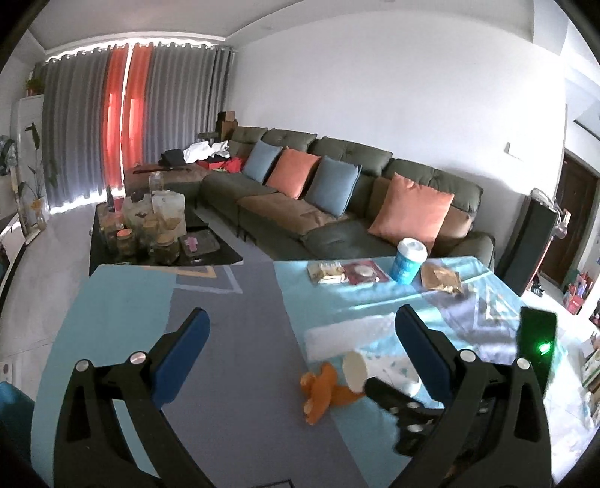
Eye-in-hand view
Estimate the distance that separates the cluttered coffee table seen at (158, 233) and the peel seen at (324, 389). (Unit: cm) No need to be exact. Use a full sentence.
The straight-line distance between the cluttered coffee table seen at (158, 233) and the peel seen at (324, 389) is 95 cm.
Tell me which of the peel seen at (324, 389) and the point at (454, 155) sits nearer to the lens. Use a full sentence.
Between the point at (454, 155) and the peel seen at (324, 389), the nearer to the camera turns out to be the peel seen at (324, 389).
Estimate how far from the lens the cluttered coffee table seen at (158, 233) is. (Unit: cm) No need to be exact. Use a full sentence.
The distance between the lens and the cluttered coffee table seen at (158, 233) is 86 cm.
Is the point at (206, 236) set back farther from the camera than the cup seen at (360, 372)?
Yep
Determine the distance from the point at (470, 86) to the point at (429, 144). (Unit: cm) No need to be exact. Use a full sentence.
The distance from the point at (470, 86) to the point at (429, 144) is 63 cm.
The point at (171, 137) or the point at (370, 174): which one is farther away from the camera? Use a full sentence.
Depth comparison of the point at (171, 137) and the point at (370, 174): the farther is the point at (171, 137).
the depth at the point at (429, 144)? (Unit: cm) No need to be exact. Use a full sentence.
The distance from the camera to the point at (429, 144) is 145 cm.
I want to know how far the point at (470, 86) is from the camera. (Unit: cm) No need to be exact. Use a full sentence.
The range from the camera to the point at (470, 86) is 105 cm.
